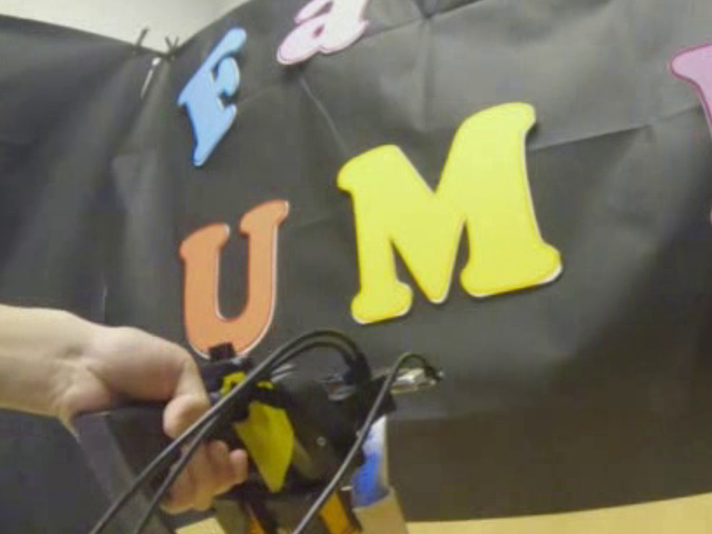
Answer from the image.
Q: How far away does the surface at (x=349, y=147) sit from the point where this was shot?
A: 40.2 in
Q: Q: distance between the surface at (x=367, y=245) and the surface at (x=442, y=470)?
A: 16.3 in
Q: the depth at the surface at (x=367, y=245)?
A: 36.4 in
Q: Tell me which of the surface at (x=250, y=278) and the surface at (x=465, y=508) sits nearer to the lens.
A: the surface at (x=465, y=508)
